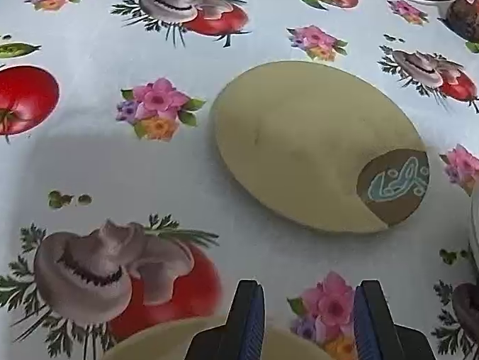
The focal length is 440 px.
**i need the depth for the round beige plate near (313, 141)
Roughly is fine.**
The camera sees the round beige plate near (313, 141) at a depth of 0.30 m.

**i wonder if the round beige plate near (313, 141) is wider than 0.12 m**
Yes

